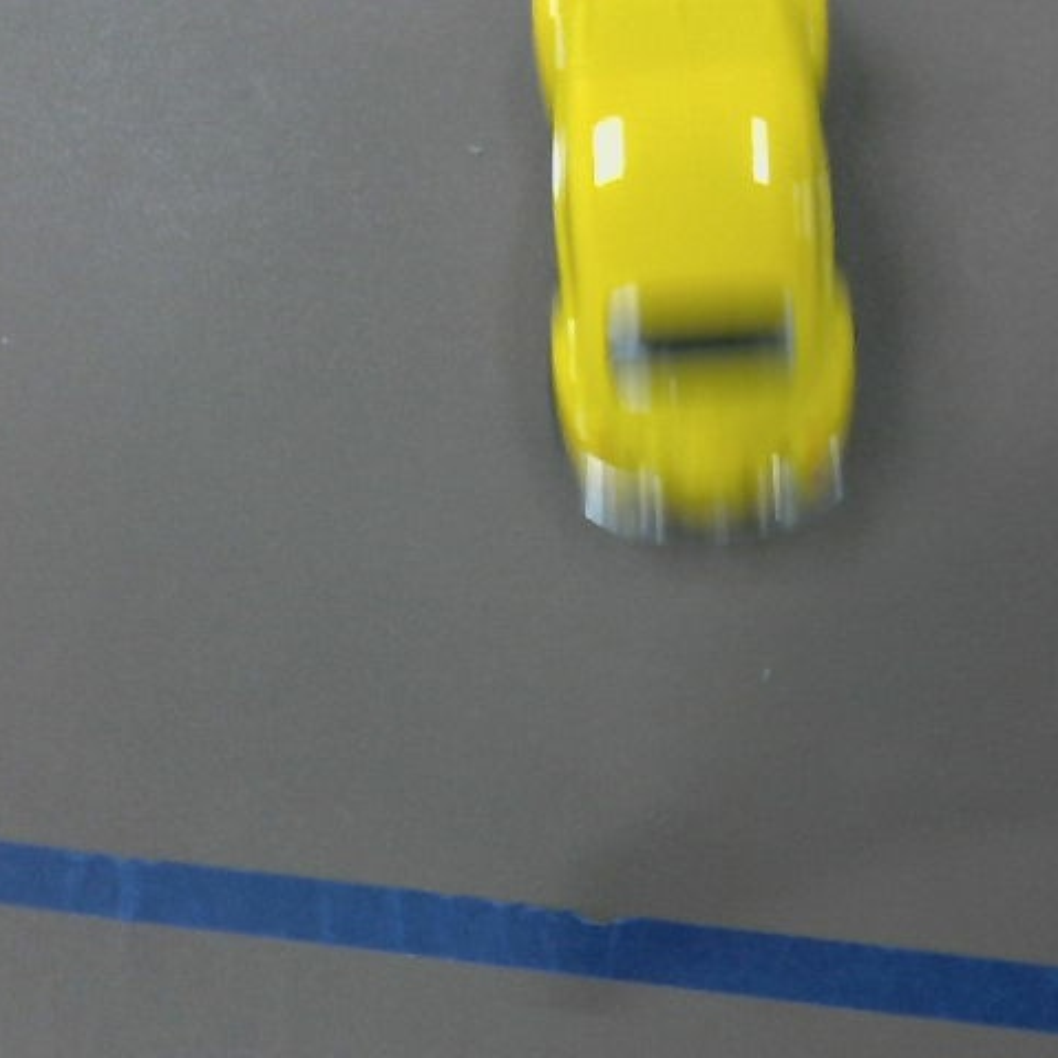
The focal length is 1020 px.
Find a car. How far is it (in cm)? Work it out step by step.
Location: (696, 288)
Edge pixels: (557, 272), (832, 257)
Span in pixels = sqrt((832 - 557)^2 + (272 - 257)^2) = 275 px
Real span ≈ 4.2 cm
Depth = focal length * real span / span in pixels = 1020 * 4.2 / 275 = 15.6 cm
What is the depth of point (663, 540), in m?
0.176
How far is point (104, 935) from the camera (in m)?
0.170
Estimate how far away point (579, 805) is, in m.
0.170
